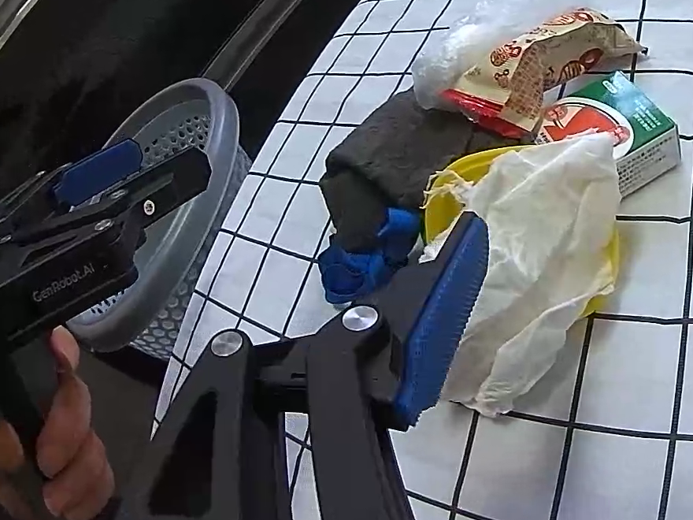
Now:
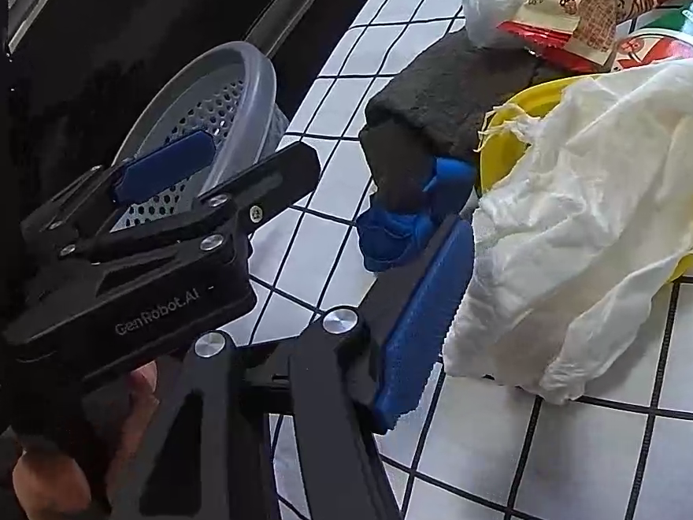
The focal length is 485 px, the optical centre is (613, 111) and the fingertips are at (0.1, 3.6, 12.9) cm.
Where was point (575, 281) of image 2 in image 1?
[501, 316]
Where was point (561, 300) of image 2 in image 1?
[490, 331]
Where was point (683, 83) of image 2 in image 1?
[591, 155]
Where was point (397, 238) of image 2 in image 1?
[354, 275]
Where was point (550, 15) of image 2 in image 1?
[486, 86]
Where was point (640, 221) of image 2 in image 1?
[554, 268]
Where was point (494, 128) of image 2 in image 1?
[436, 189]
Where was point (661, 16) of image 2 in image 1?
[585, 83]
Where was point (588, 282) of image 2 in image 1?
[512, 317]
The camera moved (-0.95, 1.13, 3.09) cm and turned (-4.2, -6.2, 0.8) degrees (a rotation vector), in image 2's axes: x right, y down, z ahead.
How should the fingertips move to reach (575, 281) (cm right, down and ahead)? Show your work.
Same point in image 1: (501, 316)
Lens distortion: too large to triangulate
Depth by eye ≈ 12.1 cm
Right of the camera ≈ -1.0 cm
Down from the camera ≈ 4.4 cm
From the fingertips = (right, down, depth) − fingertips = (-1.0, 4.4, 12.1) − (0.1, 3.6, 12.9) = (-1.1, 0.8, -0.8) cm
Between the fingers? yes
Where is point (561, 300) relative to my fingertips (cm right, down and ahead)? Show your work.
Same point in image 1: (490, 331)
Lens distortion: too large to triangulate
Depth by eye ≈ 11.9 cm
Right of the camera ≈ -1.4 cm
Down from the camera ≈ 4.9 cm
From the fingertips = (right, down, depth) − fingertips = (-1.4, 4.9, 11.9) − (0.1, 3.6, 12.9) = (-1.5, 1.3, -1.0) cm
Between the fingers? yes
